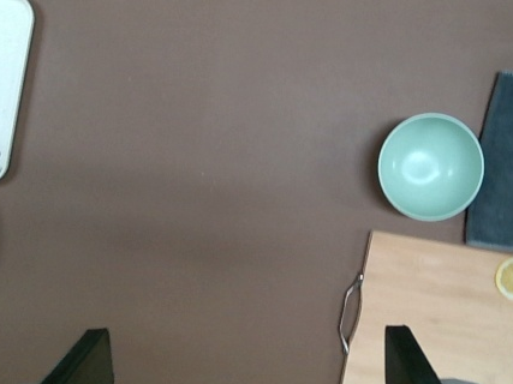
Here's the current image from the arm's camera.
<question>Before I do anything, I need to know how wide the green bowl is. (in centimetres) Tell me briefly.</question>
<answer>The green bowl: about 13.2 cm.</answer>
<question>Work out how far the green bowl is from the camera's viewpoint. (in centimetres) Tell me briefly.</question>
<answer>The green bowl sits about 61.9 cm away.</answer>
